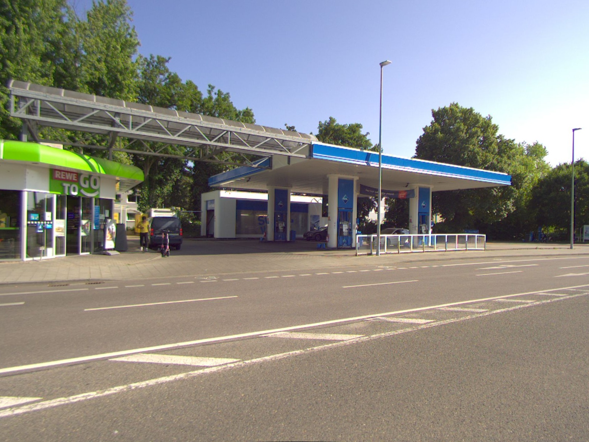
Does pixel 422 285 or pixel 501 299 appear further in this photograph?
pixel 422 285

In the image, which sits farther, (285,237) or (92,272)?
(285,237)

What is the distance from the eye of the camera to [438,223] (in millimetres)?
56413

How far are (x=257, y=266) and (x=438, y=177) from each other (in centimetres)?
1735

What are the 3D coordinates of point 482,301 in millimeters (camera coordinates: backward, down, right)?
(-7121, 1540, 3731)

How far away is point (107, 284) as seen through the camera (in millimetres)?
9372

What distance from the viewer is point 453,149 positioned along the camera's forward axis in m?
40.8

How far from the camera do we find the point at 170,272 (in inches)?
480

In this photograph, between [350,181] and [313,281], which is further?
[350,181]

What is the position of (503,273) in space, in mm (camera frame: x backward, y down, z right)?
(-12184, 1691, 7085)

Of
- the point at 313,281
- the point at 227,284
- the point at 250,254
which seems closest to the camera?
the point at 227,284

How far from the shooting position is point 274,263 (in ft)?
48.5

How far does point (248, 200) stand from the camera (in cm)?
3607

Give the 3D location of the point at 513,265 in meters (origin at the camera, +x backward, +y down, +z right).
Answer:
(-14.75, 1.75, 9.00)

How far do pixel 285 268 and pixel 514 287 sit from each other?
7.41 m

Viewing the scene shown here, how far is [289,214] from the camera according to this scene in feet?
126

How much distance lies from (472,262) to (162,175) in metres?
34.6

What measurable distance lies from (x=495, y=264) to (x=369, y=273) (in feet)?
23.2

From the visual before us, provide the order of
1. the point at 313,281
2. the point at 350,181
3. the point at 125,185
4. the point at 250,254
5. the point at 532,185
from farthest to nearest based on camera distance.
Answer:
1. the point at 532,185
2. the point at 350,181
3. the point at 125,185
4. the point at 250,254
5. the point at 313,281

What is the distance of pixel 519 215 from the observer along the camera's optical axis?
56.1 m

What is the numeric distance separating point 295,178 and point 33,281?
1982 cm

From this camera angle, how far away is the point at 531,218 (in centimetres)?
5596

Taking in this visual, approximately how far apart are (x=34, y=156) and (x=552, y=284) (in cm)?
1605
